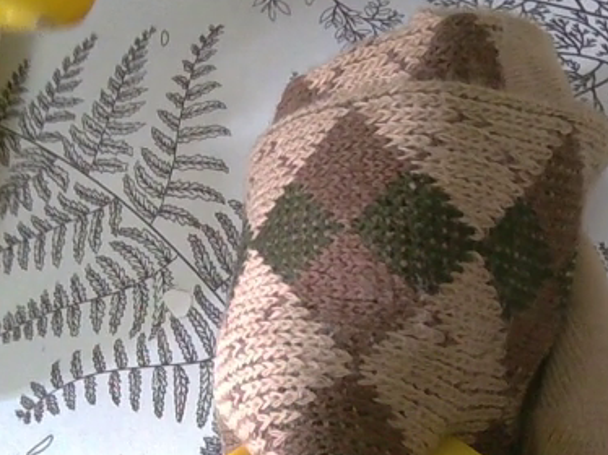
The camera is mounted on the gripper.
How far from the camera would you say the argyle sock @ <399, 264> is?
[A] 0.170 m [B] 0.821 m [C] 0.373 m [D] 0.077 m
D
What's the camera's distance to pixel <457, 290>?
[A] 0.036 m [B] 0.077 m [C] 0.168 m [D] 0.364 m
B
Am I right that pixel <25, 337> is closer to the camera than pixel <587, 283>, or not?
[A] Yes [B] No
B
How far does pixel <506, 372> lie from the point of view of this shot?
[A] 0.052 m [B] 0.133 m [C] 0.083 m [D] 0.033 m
C
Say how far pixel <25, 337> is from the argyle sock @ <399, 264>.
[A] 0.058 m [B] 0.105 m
B
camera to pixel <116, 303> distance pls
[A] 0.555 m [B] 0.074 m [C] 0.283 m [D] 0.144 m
D
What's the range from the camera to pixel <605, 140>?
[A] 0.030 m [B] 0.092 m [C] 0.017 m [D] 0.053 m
B
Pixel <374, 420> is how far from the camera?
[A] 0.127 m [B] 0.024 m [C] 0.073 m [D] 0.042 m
C
